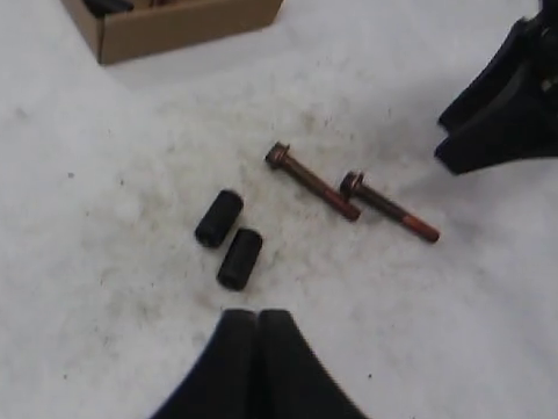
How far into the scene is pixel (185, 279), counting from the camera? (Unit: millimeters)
approximately 329 mm

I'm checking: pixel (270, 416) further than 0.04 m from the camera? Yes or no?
yes

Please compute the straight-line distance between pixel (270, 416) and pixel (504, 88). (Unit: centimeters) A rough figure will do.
approximately 30 cm

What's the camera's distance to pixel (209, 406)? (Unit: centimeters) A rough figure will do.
approximately 8 cm

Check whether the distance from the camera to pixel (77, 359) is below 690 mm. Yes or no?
yes

